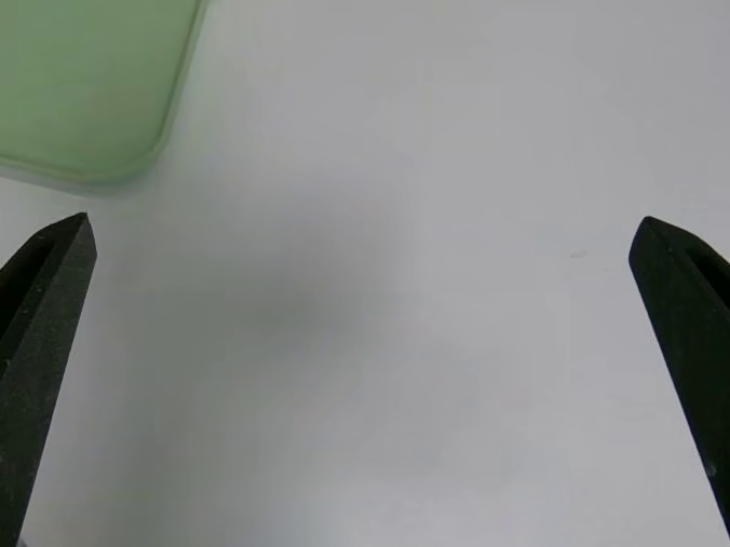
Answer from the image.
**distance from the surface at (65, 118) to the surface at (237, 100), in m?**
Approx. 0.081 metres

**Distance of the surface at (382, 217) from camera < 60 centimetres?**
Yes

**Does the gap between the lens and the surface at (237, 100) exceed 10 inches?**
Yes

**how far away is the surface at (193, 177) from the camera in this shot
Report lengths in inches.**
Approx. 12.6 inches

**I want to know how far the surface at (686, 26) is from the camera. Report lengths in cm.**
Approx. 36.7 centimetres

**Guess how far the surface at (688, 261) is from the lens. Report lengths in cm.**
Approx. 10.8 centimetres

